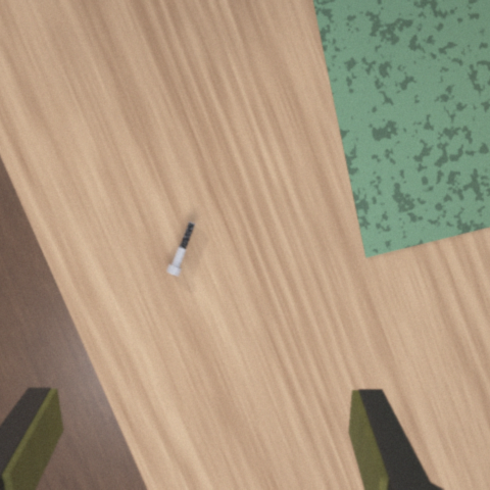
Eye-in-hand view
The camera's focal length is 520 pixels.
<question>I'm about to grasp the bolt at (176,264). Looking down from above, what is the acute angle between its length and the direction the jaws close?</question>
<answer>about 68 deg</answer>
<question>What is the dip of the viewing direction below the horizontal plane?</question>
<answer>about 81 deg</answer>
